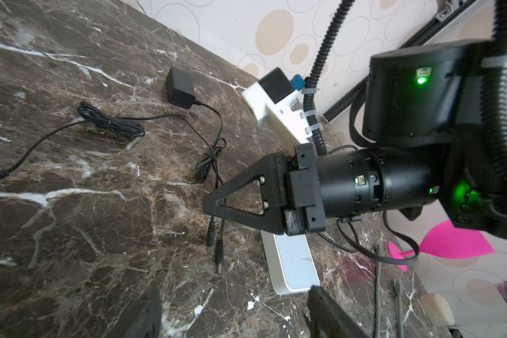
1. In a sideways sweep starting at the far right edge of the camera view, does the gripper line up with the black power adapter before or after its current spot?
after
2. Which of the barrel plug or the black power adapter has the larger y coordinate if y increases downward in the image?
the barrel plug
